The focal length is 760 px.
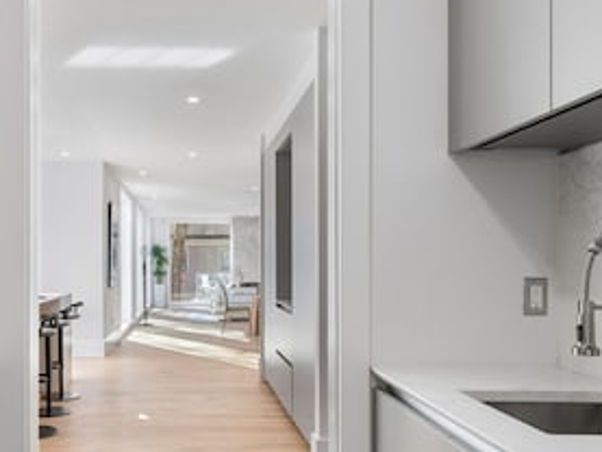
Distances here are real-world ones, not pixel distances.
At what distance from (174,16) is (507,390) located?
2.62 m

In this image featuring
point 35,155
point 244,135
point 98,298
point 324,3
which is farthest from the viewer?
point 98,298

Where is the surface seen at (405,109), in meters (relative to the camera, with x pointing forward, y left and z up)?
(2.26, -0.29, 0.33)

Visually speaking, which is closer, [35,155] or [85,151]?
[35,155]

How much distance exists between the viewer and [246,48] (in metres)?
4.45

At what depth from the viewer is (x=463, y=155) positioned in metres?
2.27

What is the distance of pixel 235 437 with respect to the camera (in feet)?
16.2

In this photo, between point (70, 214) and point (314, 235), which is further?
point (70, 214)

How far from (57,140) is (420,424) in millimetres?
6420

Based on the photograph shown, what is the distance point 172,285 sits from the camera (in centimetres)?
2369

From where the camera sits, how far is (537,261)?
2307 mm

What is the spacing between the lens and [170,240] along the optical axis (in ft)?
76.1

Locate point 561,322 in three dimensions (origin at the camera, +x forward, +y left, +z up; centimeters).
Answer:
(228, -73, -28)

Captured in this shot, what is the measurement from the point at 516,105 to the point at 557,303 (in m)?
0.74

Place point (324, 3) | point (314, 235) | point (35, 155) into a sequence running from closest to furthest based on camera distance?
point (35, 155), point (324, 3), point (314, 235)

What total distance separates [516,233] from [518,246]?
38mm

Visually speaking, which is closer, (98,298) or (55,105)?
(55,105)

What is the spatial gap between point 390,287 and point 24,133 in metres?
1.13

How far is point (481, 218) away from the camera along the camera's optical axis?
2.29m

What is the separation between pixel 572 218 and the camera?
7.34 feet

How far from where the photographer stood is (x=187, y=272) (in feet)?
82.2

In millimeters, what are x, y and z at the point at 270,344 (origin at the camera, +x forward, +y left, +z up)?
(6783, 287, -1062)

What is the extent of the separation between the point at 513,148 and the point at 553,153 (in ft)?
0.44
